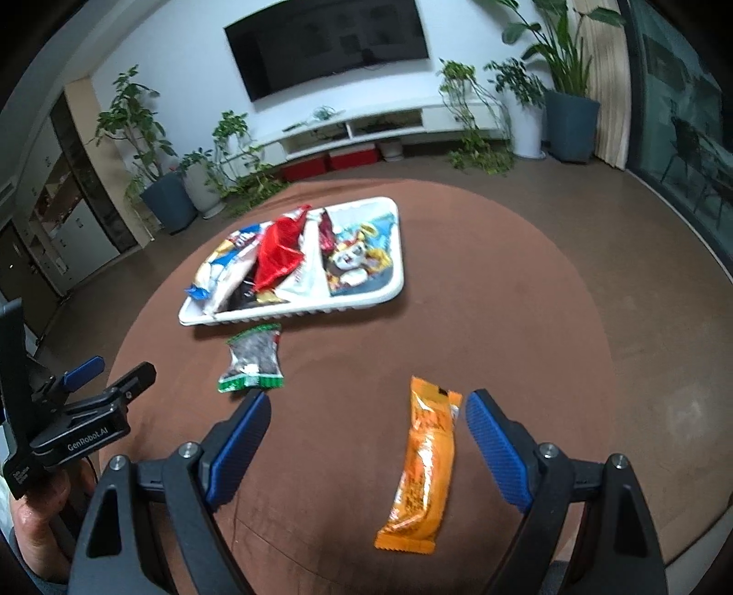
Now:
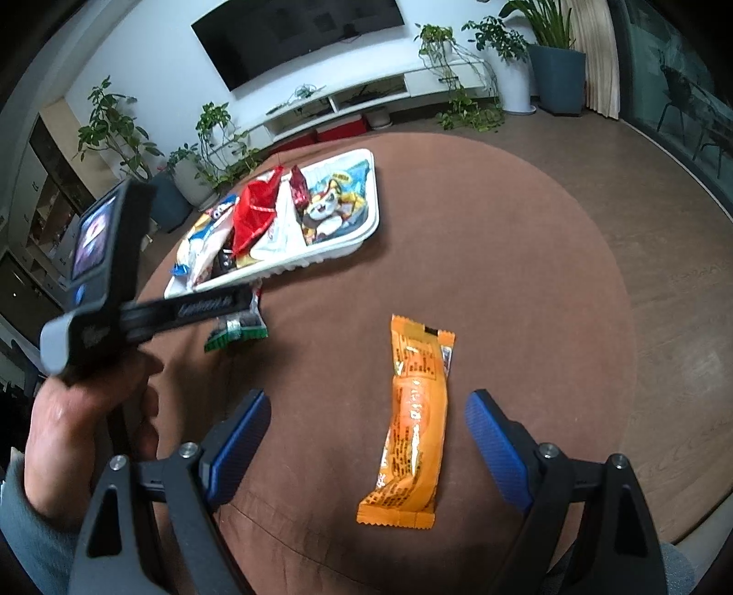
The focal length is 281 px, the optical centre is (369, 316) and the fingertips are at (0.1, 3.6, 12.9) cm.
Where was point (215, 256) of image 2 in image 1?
[237, 287]
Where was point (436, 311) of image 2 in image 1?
[448, 372]
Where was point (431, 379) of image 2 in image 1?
[442, 435]
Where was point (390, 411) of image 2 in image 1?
[404, 457]
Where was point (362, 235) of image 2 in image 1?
[386, 294]
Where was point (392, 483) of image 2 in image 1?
[406, 517]
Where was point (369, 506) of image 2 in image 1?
[386, 535]
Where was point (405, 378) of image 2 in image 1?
[421, 433]
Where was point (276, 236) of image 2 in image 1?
[302, 280]
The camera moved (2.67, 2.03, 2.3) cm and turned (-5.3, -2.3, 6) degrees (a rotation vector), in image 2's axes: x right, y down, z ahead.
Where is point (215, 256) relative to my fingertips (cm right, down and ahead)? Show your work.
In image 1: (237, 287)
Lens distortion: too large to triangulate
Depth by eye ≈ 26.8 cm
Right of the camera ≈ -16.9 cm
Down from the camera ≈ -6.5 cm
From the fingertips = (right, down, depth) - fingertips = (-16.9, -6.5, 26.8) - (0.1, 3.6, 12.9) = (-17.0, -10.1, 13.9) cm
Between the fingers? no
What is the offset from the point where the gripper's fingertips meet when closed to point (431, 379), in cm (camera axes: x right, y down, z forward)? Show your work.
In image 1: (442, 435)
Lens distortion: too large to triangulate
Depth by eye ≈ 14.0 cm
Right of the camera ≈ 3.2 cm
Down from the camera ≈ 3.3 cm
From the fingertips = (right, down, depth) - fingertips = (3.2, 3.3, 14.0) - (0.1, 3.6, 12.9) = (3.1, -0.3, 1.1) cm
Between the fingers? maybe
